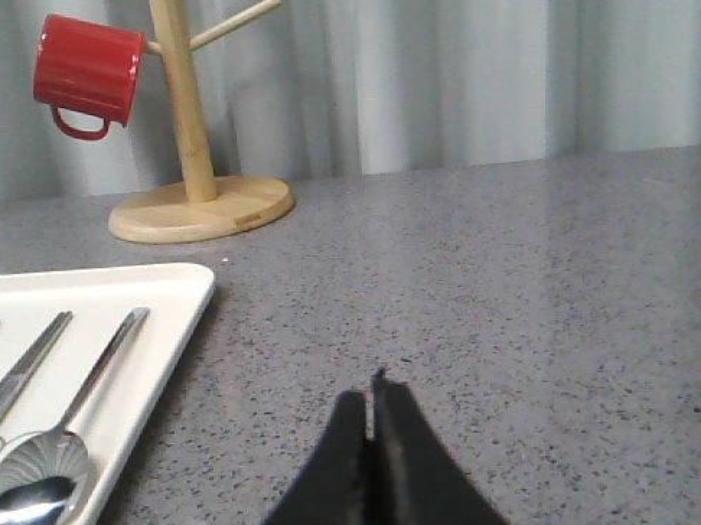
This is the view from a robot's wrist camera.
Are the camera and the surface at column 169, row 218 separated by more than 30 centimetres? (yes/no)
Yes
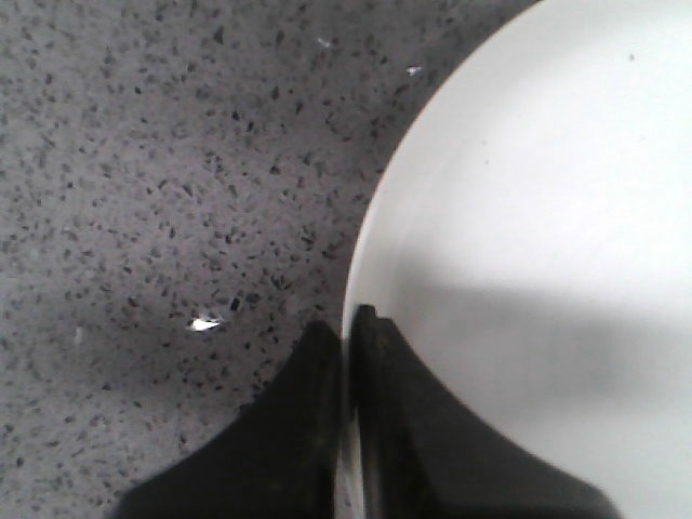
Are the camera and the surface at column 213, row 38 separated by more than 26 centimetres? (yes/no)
No
